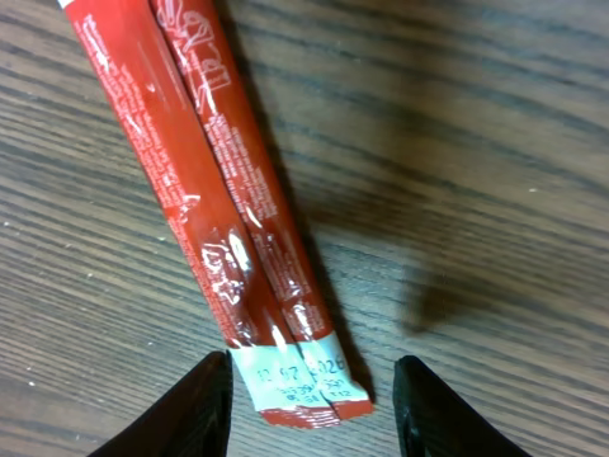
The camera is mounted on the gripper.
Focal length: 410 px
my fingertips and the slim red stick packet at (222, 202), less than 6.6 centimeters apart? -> Yes.
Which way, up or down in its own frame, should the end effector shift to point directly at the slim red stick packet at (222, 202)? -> Up.
